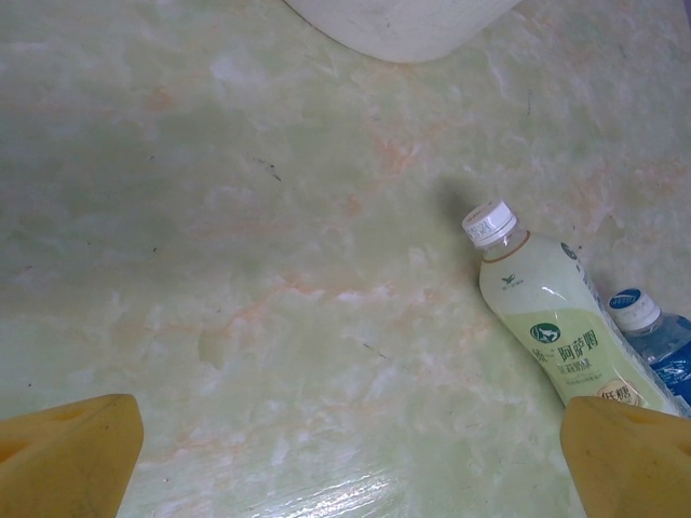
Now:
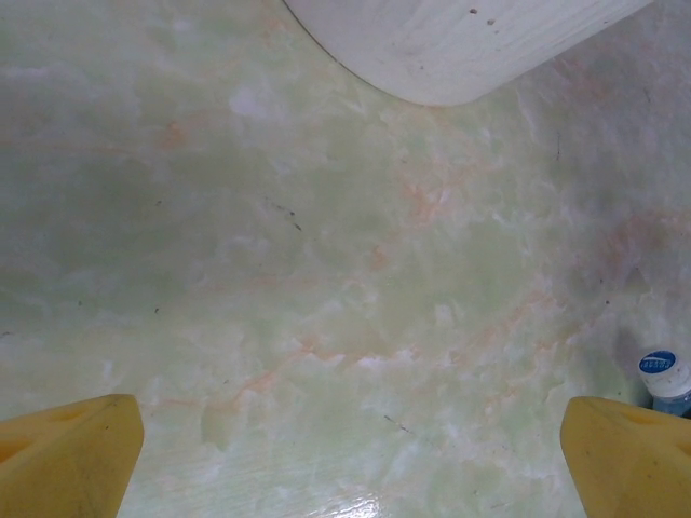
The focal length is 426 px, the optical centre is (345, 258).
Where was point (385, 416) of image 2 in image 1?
[364, 344]
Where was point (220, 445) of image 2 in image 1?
[216, 364]
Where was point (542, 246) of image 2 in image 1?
[513, 195]
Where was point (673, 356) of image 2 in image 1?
[639, 292]
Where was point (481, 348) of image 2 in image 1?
[454, 286]
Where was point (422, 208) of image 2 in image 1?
[394, 161]
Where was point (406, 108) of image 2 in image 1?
[376, 69]
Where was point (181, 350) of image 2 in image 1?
[178, 283]
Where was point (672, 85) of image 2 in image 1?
[648, 41]
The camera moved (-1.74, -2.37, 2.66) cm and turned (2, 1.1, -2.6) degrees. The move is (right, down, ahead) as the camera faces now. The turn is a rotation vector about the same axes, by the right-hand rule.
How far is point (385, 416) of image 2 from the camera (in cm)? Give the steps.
Match in image 1: (364, 344)
Lens distortion: small
With the camera's turn undone = (364, 344) rotated by (-2, -1.1, 2.6) degrees = (352, 360)
Shift in y = 360 − 416 = -56 px
Pixels from centre = 360 − 258 = 102 px
Depth = (focal length × move down − pixels from centre × move ahead) / shift = (426 × (-2.37) − 102 × 2.66) / (-56) = (-1009.62 − 271.32) / (-56) = -1280.94 / (-56) = 22.9 cm
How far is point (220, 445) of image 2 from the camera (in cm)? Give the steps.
Match in image 1: (216, 364)
Lens distortion: small
With the camera's turn undone = (216, 364) rotated by (-2, -1.1, 2.6) degrees = (201, 374)
Shift in y = 374 − 445 = -71 px
Pixels from centre = 374 − 258 = 116 px
Depth = (focal length × move down − pixels from centre × move ahead) / shift = (426 × (-2.37) − 116 × 2.66) / (-71) = (-1009.62 − 308.56) / (-71) = -1318.18 / (-71) = 18.6 cm
